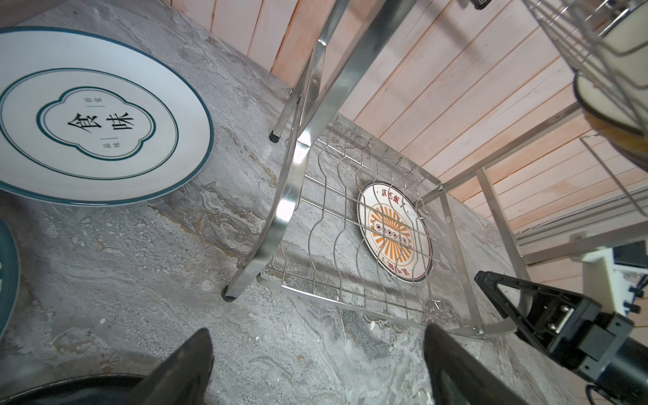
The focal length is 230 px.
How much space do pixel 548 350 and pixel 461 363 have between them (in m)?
0.257

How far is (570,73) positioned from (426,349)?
23.75 inches

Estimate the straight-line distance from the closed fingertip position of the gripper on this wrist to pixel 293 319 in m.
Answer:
0.176

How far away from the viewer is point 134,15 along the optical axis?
325 millimetres

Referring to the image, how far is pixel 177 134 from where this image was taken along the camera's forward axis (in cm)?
27.4

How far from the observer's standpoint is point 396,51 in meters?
0.416

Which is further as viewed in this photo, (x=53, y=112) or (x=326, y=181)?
(x=326, y=181)

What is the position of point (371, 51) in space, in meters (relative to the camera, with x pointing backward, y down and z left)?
(-0.117, -0.076, -0.028)

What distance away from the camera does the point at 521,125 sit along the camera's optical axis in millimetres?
496

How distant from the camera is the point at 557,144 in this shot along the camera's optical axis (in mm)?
521

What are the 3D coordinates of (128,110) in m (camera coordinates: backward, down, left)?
(-0.256, -0.104, 0.214)

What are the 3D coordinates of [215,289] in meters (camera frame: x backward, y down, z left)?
(-0.227, 0.076, 0.102)

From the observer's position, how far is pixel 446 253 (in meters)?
0.485

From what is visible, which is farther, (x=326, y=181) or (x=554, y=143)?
(x=554, y=143)

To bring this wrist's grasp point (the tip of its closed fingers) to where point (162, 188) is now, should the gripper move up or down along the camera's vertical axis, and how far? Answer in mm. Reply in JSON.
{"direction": "up", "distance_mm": 70}

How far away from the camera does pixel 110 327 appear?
0.178 m

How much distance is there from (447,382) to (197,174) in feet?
0.933

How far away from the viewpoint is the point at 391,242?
398mm

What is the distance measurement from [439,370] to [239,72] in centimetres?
44.7

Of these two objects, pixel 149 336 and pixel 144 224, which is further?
pixel 144 224

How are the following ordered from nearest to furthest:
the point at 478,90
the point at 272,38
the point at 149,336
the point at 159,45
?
the point at 149,336, the point at 159,45, the point at 272,38, the point at 478,90

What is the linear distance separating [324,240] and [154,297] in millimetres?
202

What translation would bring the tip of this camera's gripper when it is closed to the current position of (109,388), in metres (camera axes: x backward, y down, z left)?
(-0.058, 0.062, 0.139)

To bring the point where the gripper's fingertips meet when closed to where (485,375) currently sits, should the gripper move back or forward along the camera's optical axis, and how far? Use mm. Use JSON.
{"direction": "back", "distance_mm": 29}

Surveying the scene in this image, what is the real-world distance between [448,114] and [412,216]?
0.227m

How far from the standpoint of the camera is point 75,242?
18.8cm

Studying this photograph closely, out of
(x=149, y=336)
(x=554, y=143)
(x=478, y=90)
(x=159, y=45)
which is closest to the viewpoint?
(x=149, y=336)
